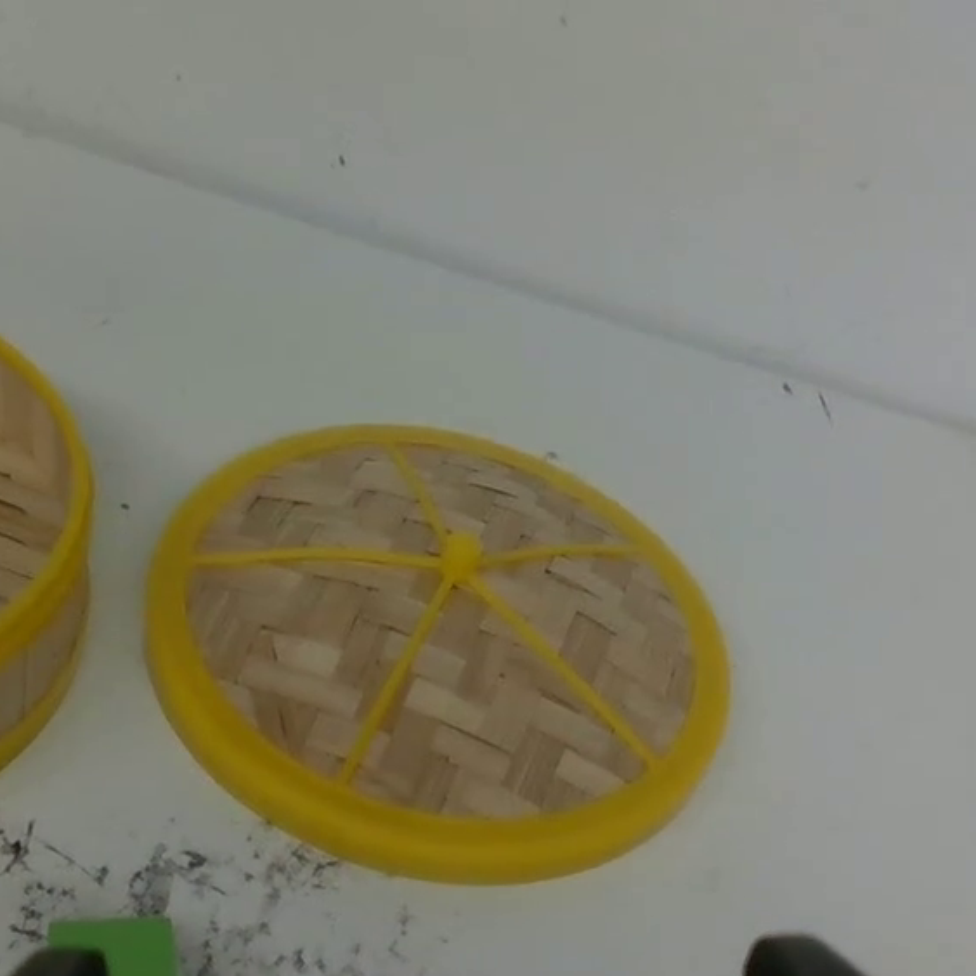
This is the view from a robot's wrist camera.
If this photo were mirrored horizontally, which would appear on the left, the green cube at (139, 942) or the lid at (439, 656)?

the lid

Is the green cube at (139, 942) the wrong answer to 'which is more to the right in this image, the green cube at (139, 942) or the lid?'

yes

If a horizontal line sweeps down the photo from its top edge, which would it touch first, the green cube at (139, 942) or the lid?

the lid

